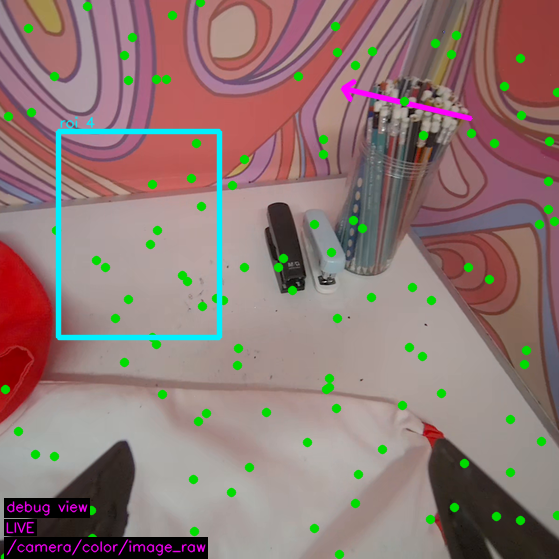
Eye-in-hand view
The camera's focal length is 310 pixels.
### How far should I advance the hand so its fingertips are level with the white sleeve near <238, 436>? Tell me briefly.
Roughly 125 mm.

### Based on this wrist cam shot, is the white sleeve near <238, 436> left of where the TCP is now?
Yes

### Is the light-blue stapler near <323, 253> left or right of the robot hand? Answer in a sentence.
It's right for the light-blue stapler near <323, 253>.

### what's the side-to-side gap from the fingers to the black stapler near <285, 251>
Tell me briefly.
Probably 6 mm left.

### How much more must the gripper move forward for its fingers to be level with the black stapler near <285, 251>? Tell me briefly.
Something like 278 mm.

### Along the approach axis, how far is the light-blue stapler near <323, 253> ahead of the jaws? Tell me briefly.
271 mm more.

